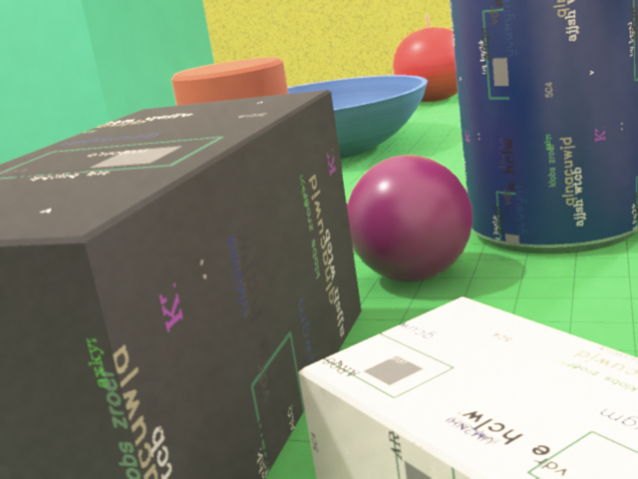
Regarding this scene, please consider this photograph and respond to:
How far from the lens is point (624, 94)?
0.25m

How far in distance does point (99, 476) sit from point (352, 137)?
32.7 cm

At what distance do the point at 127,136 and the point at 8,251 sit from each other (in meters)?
0.08

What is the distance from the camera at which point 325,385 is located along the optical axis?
0.430 feet

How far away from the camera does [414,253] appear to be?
0.24 meters

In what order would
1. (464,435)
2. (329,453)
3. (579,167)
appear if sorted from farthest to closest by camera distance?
1. (579,167)
2. (329,453)
3. (464,435)

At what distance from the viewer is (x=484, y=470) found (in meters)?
0.10

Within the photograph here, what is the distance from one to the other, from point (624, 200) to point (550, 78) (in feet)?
0.17

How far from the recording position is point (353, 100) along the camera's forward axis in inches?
20.93

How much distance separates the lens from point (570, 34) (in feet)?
0.79

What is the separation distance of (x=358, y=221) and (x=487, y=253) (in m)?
0.06

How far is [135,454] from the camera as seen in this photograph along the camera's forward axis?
122mm

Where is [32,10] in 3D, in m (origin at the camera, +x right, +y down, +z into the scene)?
(-0.517, -0.412, 1.390)

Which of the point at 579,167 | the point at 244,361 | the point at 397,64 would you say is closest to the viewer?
the point at 244,361

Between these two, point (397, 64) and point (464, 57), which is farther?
point (397, 64)

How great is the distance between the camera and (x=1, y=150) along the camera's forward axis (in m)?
1.52

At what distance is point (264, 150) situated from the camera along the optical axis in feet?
0.57

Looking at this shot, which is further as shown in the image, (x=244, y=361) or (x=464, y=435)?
(x=244, y=361)

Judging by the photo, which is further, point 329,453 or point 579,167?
point 579,167

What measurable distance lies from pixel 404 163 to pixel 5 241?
156mm

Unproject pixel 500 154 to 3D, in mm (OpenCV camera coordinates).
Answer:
(62, -29, 264)

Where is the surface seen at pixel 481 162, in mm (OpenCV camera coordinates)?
(58, -27, 273)
